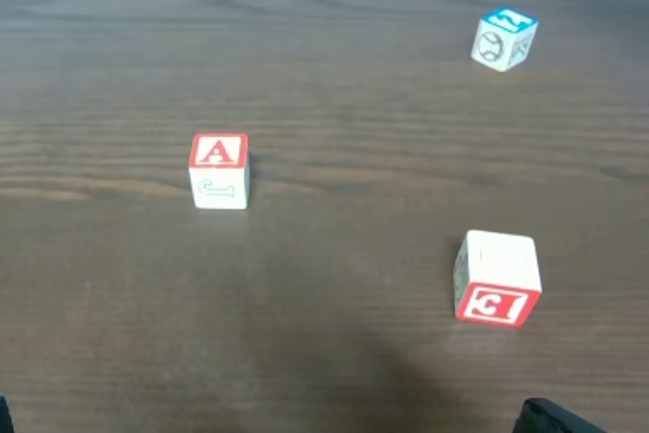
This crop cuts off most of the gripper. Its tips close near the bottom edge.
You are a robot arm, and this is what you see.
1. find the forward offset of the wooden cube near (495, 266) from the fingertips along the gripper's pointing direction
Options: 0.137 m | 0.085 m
0.137 m
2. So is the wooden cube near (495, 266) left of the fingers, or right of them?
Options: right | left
right
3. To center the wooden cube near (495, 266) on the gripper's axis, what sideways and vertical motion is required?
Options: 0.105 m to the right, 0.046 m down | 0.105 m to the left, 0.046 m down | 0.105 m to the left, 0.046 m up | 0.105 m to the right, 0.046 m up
0.105 m to the right, 0.046 m down
